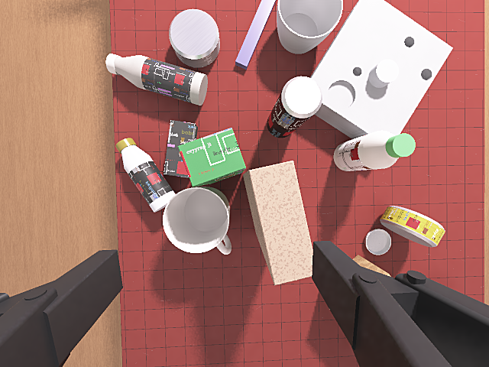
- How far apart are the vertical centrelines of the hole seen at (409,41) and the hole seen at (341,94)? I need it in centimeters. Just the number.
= 14.8
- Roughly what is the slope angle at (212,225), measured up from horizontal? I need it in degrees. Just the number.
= 1
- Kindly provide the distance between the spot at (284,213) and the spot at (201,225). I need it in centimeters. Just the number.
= 22.3
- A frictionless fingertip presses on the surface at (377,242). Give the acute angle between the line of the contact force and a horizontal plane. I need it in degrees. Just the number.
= 90
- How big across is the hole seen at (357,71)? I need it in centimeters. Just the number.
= 1.6
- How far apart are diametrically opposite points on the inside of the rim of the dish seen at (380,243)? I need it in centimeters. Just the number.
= 4.7
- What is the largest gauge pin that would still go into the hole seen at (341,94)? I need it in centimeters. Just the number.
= 4.9
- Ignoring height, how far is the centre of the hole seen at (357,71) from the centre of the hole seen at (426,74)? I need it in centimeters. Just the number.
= 12.1
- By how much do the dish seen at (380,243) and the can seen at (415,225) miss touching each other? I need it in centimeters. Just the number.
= 0.7
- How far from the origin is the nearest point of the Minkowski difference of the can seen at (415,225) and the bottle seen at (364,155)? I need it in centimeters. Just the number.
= 8.1
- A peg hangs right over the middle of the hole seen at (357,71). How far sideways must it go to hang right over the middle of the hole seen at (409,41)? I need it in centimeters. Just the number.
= 10.3
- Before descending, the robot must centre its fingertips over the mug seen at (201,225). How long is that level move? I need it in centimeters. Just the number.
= 5.0
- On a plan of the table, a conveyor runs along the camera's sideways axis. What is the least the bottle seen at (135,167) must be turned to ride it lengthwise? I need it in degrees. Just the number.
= 57
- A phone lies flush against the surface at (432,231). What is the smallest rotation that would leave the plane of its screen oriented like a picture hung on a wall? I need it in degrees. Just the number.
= 90
